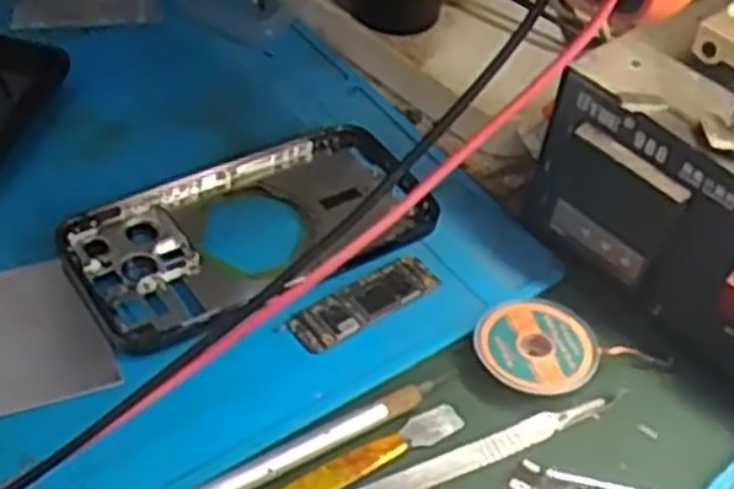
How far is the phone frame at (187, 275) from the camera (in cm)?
36.8
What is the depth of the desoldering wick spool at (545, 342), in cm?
34.6
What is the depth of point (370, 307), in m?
0.35
